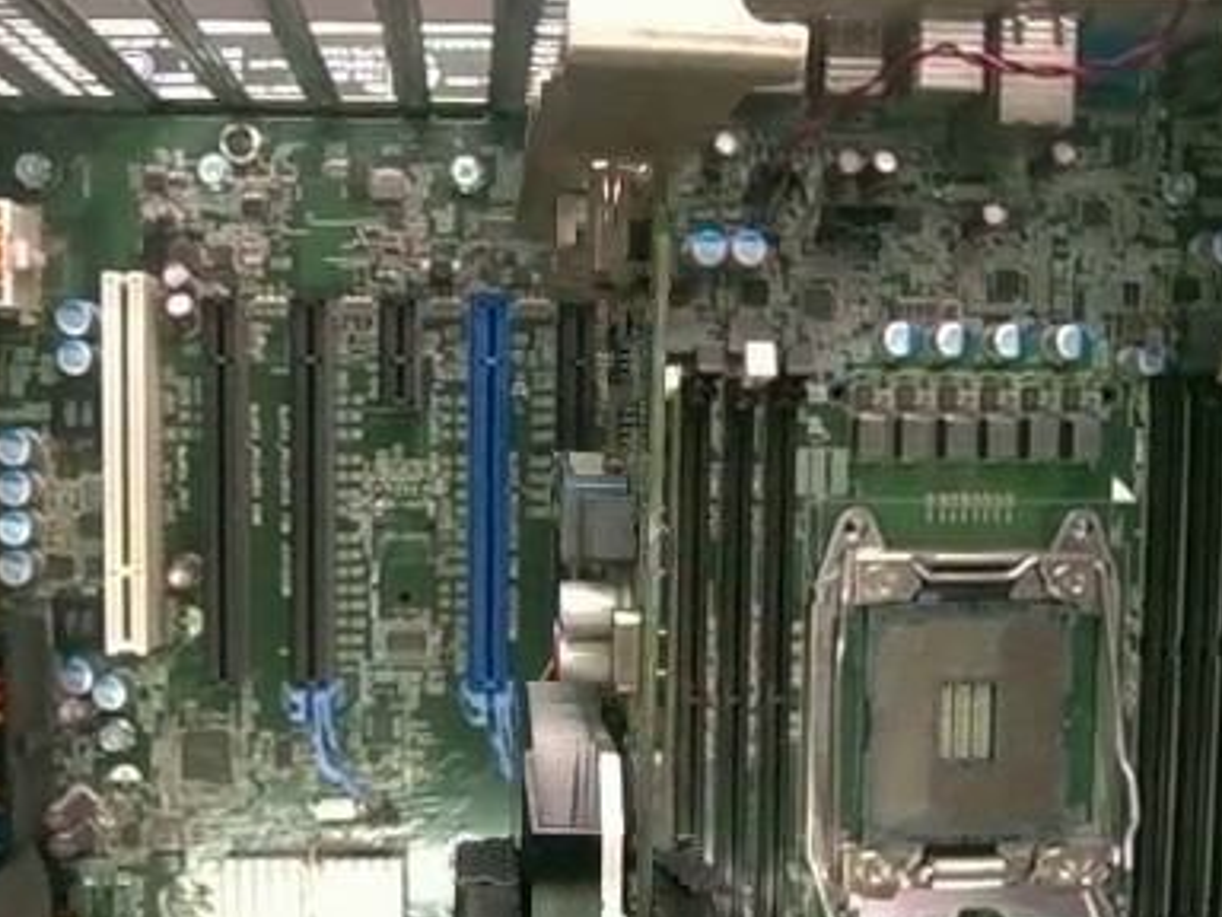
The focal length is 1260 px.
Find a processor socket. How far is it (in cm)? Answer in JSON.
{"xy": [969, 733], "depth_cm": 30.4}
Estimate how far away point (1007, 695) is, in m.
0.302
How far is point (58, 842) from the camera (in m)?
0.286
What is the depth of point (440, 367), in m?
0.294
